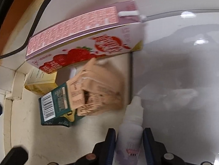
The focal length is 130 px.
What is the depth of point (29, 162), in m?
0.239
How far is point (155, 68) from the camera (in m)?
0.138
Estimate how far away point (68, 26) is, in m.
0.109
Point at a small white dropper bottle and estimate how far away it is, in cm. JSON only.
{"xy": [129, 143], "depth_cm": 11.0}
